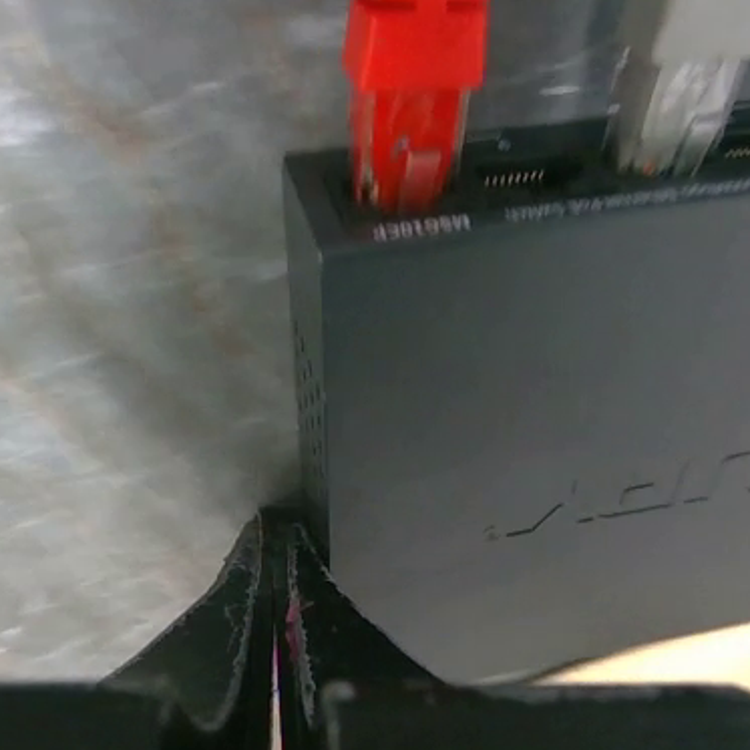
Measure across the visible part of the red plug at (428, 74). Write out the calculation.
Real size ≈ 1.5 cm
Endpoints: (345, 68), (481, 79)
Apparent size = √((481 - 345)² + (79 - 68)²) = 136 px
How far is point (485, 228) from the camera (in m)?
0.084
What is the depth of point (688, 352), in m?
0.101
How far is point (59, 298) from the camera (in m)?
0.110
